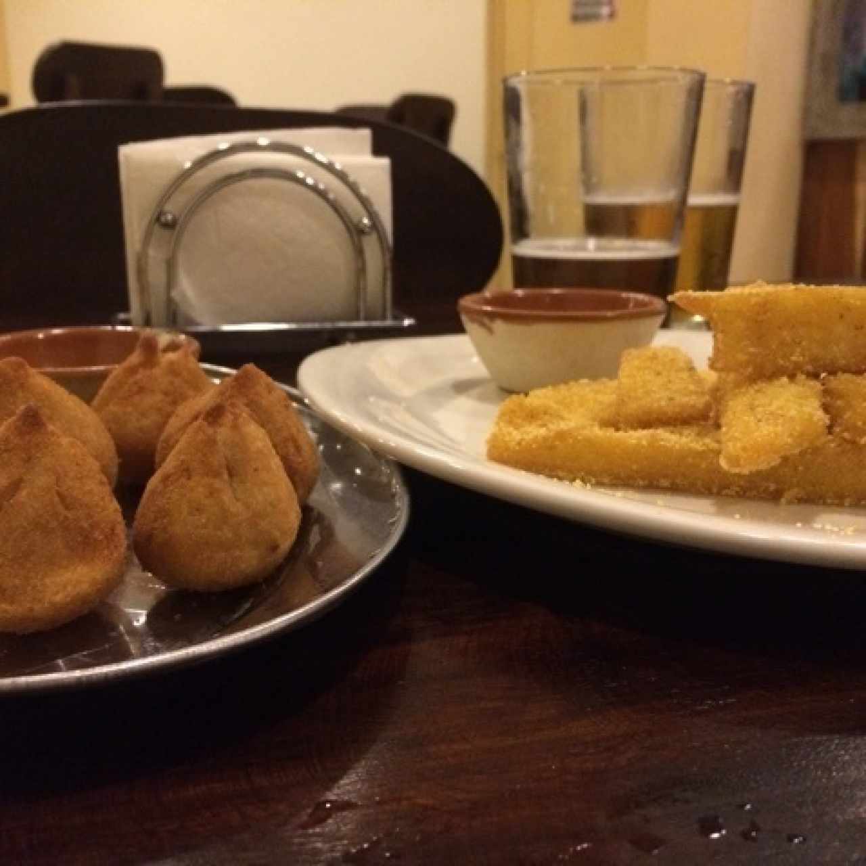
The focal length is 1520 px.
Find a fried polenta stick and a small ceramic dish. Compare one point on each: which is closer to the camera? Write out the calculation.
Fried polenta stick: pixel (770, 423), depth ≈ 47.7 cm
Small ceramic dish: pixel (556, 331), depth ≈ 60.8 cm
Compare the depths: 47.7 < 60.8
Answer: fried polenta stick
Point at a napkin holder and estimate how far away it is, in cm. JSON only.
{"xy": [268, 331], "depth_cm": 72.9}
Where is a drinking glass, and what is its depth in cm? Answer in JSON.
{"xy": [714, 191], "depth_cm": 81.8}
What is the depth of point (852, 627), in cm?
45.0
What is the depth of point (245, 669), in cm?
43.0
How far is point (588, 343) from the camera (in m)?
0.610
